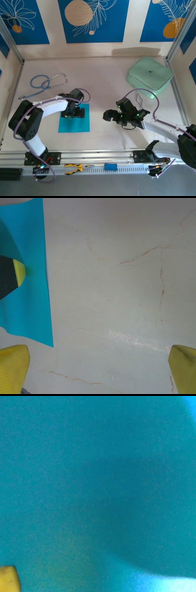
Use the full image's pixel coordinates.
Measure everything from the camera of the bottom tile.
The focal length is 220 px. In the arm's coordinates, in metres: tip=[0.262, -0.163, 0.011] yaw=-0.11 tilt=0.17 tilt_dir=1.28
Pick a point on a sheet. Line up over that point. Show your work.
Sheet: at (105, 472)
Where the gripper would land: (120, 575)
Gap right in the picture ≈ -0.005 m
Gap up in the picture ≈ 0.045 m
Picture right, in the arm's axes = (cos(yaw), sin(yaw)) = (cos(-0.11), sin(-0.11)) = (0.994, -0.110)
Picture up, in the arm's axes = (-sin(yaw), cos(yaw)) = (0.110, 0.994)
Move = gap right * picture right + gap up * picture up = -0.005 * (0.994, -0.110) + 0.045 * (0.110, 0.994) = (0.000, 0.045) m
Target = tip + move = (0.262, -0.163) + (0.000, 0.045) = (0.262, -0.118) m
Length of the move = sqrt(0.000^2 + 0.045^2) = 0.045 m
Lined up before moving (within 0.02 m)? 0.045 >= 0.02, so no
